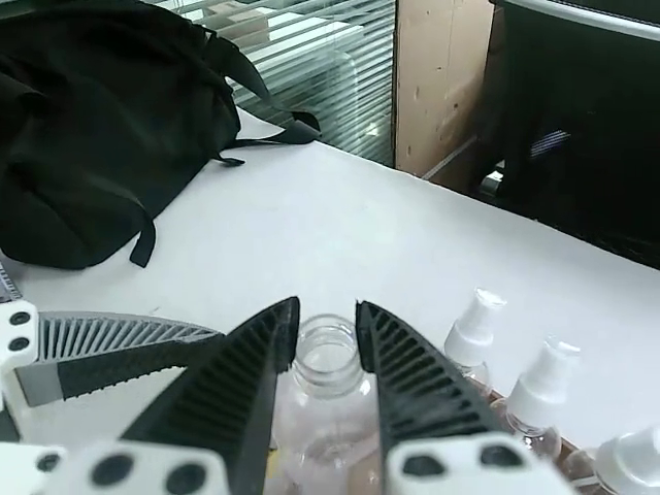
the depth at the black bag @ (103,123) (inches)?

I'd say 20.6 in.

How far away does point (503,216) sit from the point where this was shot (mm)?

It's roughly 552 mm from the lens.

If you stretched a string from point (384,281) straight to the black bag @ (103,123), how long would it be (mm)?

approx 359 mm

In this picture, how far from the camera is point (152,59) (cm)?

It's roughly 57.9 cm from the lens.

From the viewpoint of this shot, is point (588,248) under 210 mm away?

no

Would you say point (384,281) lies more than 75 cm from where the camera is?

no

